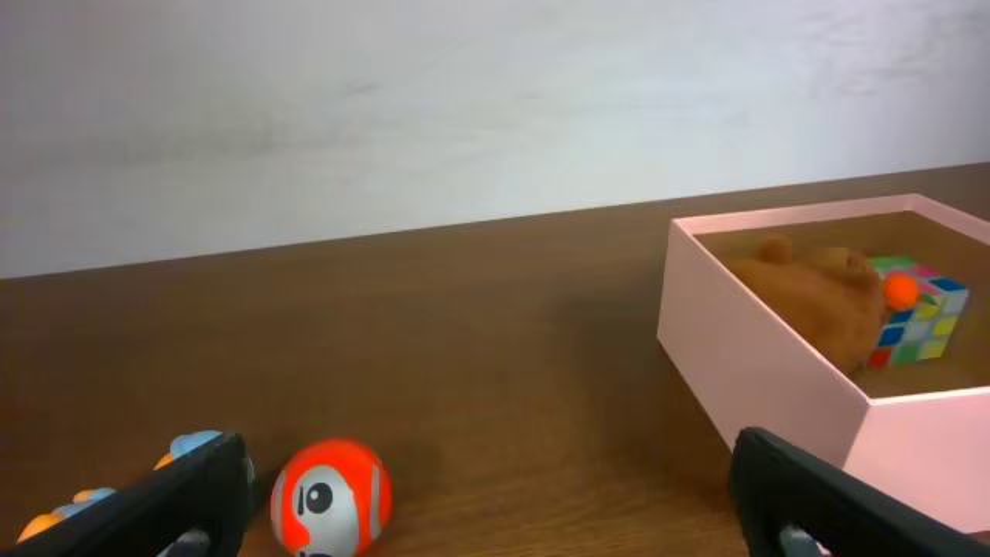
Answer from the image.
Suppose the multicoloured puzzle cube at (916, 333) stays put and the gripper edges right from the camera's view. Does the gap between them shrink?
yes

A stop to keep the brown plush toy from being dragged toward the gripper should go on which side of the brown plush toy, right or left, in the camera's view?
left

